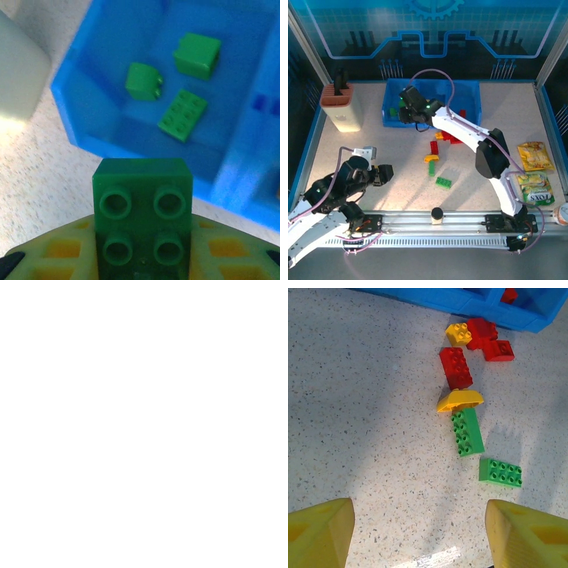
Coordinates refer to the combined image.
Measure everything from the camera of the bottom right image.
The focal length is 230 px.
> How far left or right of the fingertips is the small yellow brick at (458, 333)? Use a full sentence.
The lateral move that lines the hand up with the small yellow brick at (458, 333) is 6.1cm to the right.
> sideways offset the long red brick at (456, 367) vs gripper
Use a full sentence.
To line the gripper up with the long red brick at (456, 367), it needs to move 5.3cm to the right.
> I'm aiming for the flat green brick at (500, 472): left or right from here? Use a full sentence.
With respect to the fingers, the flat green brick at (500, 472) is located on the right.
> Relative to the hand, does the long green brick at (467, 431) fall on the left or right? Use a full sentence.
With respect to the fingers, the long green brick at (467, 431) is located on the right.
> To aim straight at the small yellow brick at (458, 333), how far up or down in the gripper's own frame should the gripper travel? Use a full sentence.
The end-effector-frame vertical offset from the gripper line to the small yellow brick at (458, 333) comes out to 4.3cm up.
